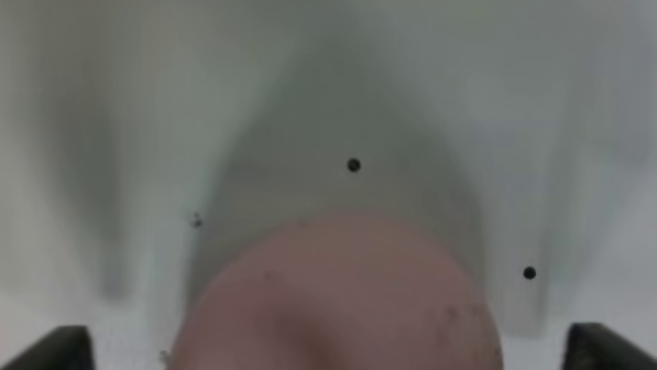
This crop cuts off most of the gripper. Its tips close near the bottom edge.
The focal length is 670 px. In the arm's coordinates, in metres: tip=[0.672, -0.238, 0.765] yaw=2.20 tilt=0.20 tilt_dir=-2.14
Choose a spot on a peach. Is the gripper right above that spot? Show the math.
Peach: at (332, 344)
Going straight down, the gripper lands at: (321, 368)
Gap right in the image ≈ 0.001 m
Gap up in the image ≈ 0.009 m
Image right, in the arm's axes = (cos(yaw), sin(yaw)) = (cos(2.20), sin(2.20)) = (-0.589, 0.808)
Image up, in the arm's axes = (-sin(yaw), cos(yaw)) = (-0.808, -0.589)
Move = gap right × image right + gap up × image up = 0.001 × (-0.589, 0.808) + 0.009 × (-0.808, -0.589) = (-0.008, -0.004) m
New position = tip + move = (0.672, -0.238) + (-0.008, -0.004) = (0.664, -0.242) m
Distance to move = √((-0.008)² + (-0.004)²) = 0.009 m
Lined up (within 0.02 m)? 0.009 < 0.02, so yes
